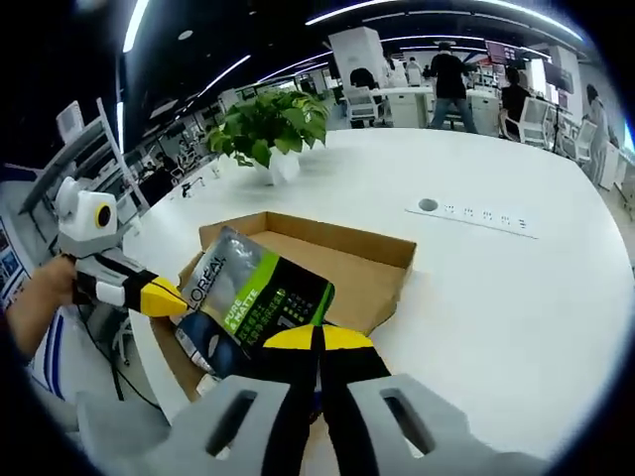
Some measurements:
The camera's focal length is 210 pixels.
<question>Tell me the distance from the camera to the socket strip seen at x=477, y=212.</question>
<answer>Estimated at 320 millimeters.</answer>
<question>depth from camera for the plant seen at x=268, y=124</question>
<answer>Its depth is about 496 millimeters.</answer>
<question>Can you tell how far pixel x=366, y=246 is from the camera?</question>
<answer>301 millimeters.</answer>
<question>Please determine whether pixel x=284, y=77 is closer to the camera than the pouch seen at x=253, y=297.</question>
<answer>No.</answer>
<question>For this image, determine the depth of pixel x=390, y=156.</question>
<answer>Pixel x=390, y=156 sits about 597 millimeters away.</answer>
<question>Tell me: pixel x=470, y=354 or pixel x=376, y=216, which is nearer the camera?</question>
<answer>Going with pixel x=470, y=354.</answer>
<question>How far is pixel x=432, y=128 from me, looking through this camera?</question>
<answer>Approximately 2141 millimeters.</answer>
